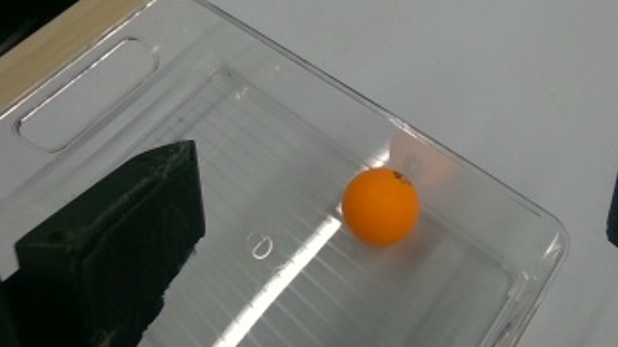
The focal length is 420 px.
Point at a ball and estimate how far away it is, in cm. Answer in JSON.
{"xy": [379, 208], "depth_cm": 20.4}
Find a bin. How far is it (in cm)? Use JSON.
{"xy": [85, 94], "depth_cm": 25.2}
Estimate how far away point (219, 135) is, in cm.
28.7
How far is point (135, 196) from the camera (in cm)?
6.6
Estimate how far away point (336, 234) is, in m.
0.242
